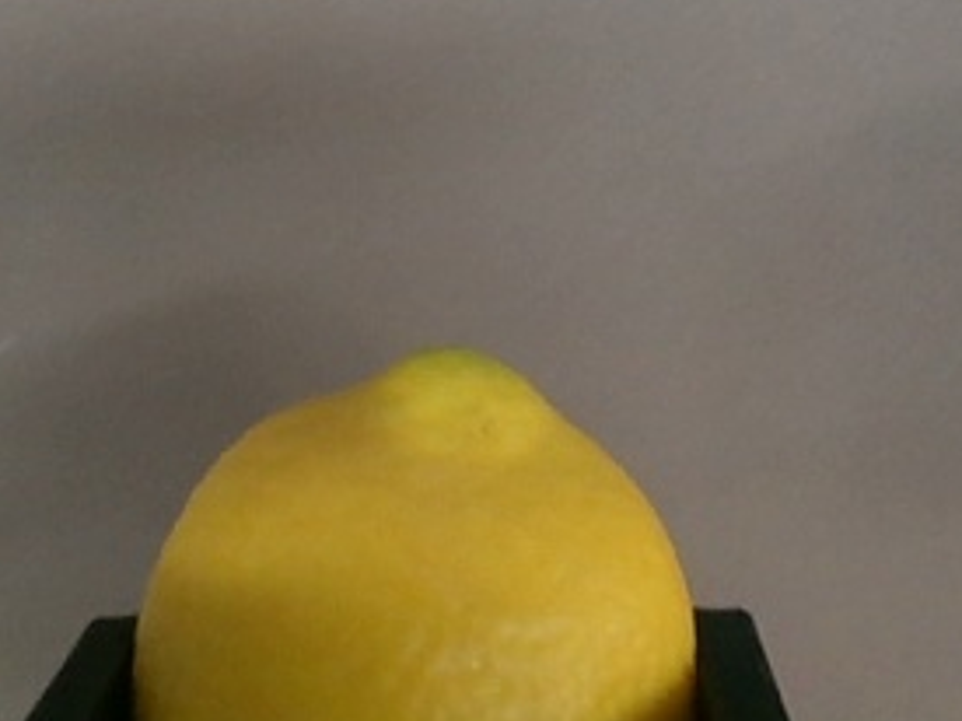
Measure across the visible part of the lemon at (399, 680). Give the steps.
True size ≈ 6.0 cm
Edge pixels: (138, 680), (690, 680)
Size in the image = 690 - 138 = 552 px
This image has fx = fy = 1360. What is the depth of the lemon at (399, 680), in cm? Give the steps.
Depth = focal length × true size / size in the image = 1360 × 6.0 / 552 = 14.8 cm
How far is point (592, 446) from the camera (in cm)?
16.5
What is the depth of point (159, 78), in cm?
27.3
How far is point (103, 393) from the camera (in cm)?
28.6
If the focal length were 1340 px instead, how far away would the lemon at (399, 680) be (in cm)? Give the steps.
Depth = focal length × true size / size in the image = 1340 × 6.0 / 552 = 14.6 cm
